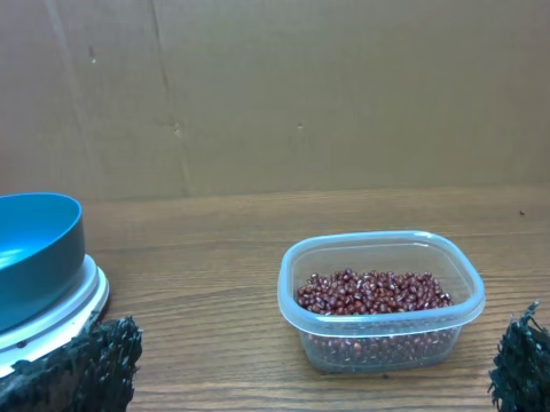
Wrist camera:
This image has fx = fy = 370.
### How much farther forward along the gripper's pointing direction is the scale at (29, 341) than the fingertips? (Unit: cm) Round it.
The remaining forward travel before the fingers are even with the scale at (29, 341) is 16 centimeters.

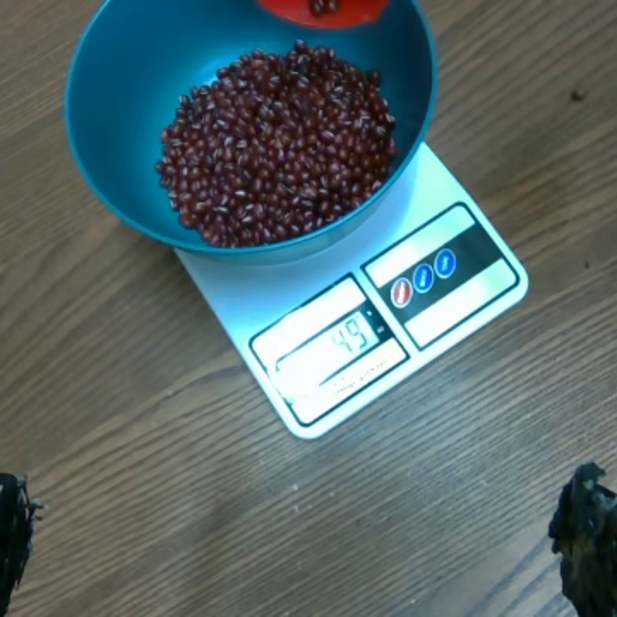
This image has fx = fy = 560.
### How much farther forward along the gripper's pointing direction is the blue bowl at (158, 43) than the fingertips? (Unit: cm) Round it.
The remaining forward travel before the fingers are even with the blue bowl at (158, 43) is 26 centimeters.

